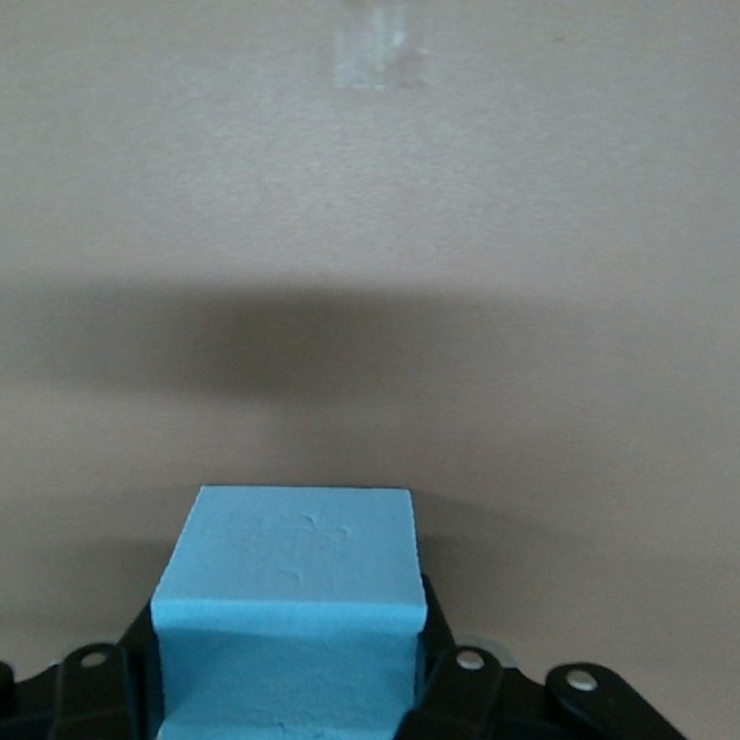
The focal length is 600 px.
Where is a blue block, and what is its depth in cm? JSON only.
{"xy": [290, 602], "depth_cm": 12.4}
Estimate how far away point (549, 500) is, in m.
0.171
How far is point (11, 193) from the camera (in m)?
0.150
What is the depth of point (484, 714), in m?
0.094
